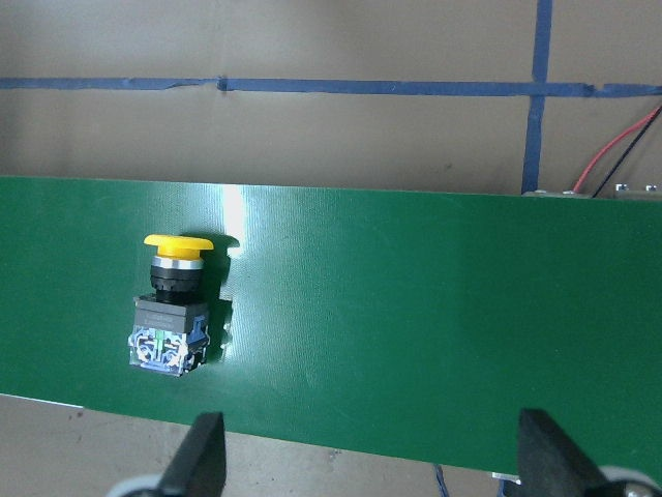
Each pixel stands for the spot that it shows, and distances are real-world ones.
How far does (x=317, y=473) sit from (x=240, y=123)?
0.886 ft

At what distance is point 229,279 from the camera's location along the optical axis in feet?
0.982

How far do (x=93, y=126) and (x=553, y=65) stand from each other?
363 mm

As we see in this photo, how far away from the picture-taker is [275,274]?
29.3 centimetres

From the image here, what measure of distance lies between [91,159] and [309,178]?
0.624 ft

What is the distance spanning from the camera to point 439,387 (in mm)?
269

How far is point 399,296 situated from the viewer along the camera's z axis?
0.910ft

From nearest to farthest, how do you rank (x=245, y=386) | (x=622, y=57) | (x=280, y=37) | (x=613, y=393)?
(x=613, y=393) < (x=245, y=386) < (x=622, y=57) < (x=280, y=37)

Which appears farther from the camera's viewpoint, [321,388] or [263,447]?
[263,447]

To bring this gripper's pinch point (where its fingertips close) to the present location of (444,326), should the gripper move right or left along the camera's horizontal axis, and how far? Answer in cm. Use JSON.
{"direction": "right", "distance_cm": 5.1}

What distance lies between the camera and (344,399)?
0.912 feet

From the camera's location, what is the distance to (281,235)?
0.294m

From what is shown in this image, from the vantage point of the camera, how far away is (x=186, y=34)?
1.286 ft

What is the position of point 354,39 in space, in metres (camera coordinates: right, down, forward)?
(0.016, -0.157, 0.363)

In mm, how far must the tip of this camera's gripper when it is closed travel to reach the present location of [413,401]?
118

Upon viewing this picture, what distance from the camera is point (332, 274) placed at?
28.6cm

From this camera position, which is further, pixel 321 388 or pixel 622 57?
pixel 622 57

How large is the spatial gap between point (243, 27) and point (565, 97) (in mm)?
247

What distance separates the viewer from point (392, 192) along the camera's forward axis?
0.279m

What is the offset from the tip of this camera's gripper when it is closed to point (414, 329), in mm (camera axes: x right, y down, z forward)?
(34, -11, 114)

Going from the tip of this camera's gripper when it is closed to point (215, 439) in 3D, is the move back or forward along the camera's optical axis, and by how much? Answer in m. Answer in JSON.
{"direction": "back", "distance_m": 0.025}

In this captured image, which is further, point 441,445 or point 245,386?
point 245,386

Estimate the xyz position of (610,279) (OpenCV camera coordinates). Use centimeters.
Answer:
(14.7, 1.6, 25.5)

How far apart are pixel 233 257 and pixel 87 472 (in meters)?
0.239

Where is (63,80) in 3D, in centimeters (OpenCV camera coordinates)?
(-23.2, -14.5, 41.3)

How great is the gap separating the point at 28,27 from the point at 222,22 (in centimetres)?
18.7

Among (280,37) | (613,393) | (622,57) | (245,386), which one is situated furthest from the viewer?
(280,37)
